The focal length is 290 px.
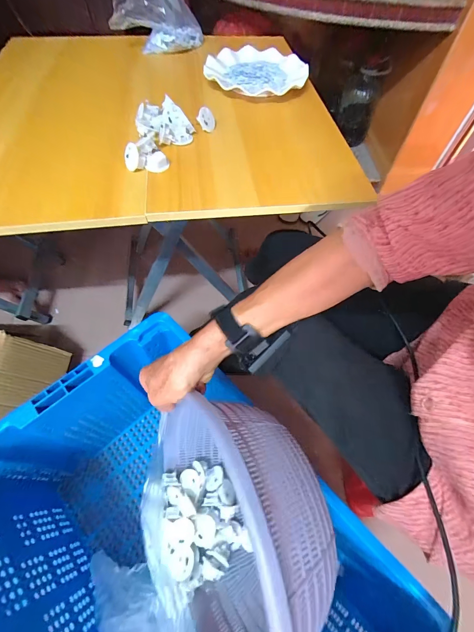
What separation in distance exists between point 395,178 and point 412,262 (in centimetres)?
122.0

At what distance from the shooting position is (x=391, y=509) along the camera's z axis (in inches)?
13.51

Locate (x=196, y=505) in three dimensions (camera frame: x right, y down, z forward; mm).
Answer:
(-56, 264, 431)

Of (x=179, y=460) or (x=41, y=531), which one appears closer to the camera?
(x=179, y=460)

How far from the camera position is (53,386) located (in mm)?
479

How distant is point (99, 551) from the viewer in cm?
59.5

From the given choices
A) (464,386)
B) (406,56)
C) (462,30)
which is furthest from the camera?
(406,56)

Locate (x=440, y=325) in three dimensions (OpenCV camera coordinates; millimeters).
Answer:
(278, 11, 391)

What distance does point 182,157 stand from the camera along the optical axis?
0.434 meters

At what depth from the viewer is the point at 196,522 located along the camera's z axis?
0.421 meters

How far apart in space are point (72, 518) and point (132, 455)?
15.0 cm

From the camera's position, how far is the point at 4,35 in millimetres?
646

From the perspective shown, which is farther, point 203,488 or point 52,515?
point 52,515

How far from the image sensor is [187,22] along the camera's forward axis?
1.895 feet

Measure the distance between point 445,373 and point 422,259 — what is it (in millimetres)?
119

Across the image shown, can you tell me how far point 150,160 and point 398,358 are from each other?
0.453 metres

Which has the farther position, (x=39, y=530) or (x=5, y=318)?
(x=5, y=318)

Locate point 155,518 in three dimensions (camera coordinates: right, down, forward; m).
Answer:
(-0.112, 0.278, 0.427)

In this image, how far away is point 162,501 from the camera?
1.439 feet

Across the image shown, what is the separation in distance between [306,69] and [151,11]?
340mm

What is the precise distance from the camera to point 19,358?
682 mm

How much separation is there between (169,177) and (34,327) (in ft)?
2.265

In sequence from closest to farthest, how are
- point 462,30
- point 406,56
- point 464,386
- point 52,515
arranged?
1. point 464,386
2. point 52,515
3. point 462,30
4. point 406,56
